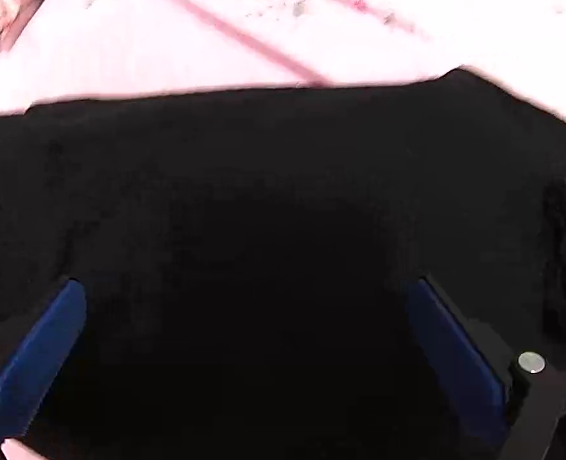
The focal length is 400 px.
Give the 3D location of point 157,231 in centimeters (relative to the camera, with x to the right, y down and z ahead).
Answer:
(-5.3, 0.1, 16.1)

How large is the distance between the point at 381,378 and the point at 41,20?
35.0 centimetres

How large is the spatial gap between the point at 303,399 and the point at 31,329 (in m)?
0.104

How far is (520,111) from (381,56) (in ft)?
0.341

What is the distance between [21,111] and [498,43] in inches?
13.90

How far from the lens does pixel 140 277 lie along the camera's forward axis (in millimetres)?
151

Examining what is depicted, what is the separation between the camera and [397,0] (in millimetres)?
275

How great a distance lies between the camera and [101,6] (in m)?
0.257

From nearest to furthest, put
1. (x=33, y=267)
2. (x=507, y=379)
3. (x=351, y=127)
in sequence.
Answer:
(x=507, y=379) → (x=33, y=267) → (x=351, y=127)

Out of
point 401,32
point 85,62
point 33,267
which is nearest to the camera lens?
point 33,267

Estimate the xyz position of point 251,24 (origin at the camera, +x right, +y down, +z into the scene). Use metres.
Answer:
(-0.020, -0.146, 0.255)

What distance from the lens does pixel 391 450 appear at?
0.138 meters

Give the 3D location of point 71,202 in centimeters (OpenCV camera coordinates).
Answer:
(-9.6, -1.0, 16.2)

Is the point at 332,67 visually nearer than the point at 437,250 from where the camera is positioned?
No

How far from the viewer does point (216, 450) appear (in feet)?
0.447

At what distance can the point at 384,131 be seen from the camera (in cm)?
19.8

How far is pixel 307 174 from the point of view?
180mm

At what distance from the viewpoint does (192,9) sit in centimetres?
26.0

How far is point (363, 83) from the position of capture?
236mm

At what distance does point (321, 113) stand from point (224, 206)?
0.074m

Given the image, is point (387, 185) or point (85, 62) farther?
point (85, 62)

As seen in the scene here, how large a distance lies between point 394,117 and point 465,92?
2.35 inches
